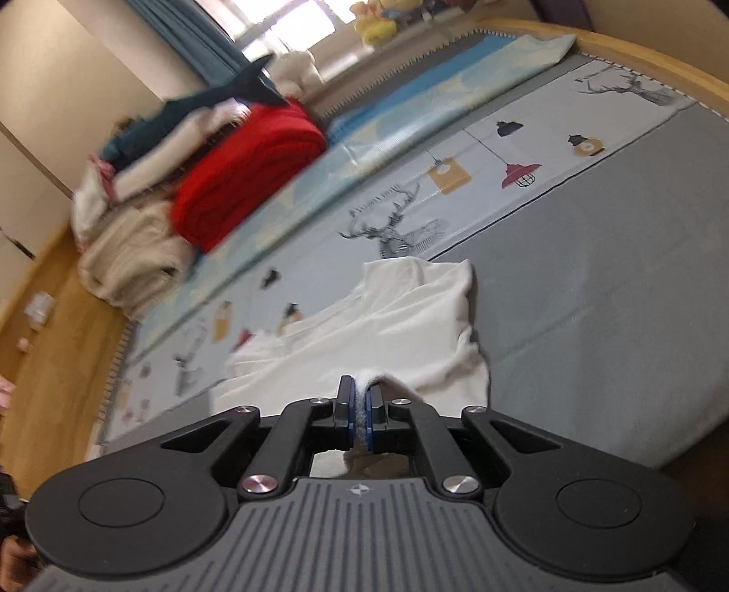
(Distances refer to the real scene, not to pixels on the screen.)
pixel column 305, row 227 → pixel column 342, row 340 length:
412 mm
pixel column 320, row 235 depth:
746 mm
sensor-to-pixel column 305, row 227 distance:
814 mm
pixel column 580, row 383 distance from lens:
285 mm
depth at pixel column 430, row 212:
568 mm
pixel column 151, row 280-pixel column 256, row 358 closer to camera:
pixel column 256, row 358
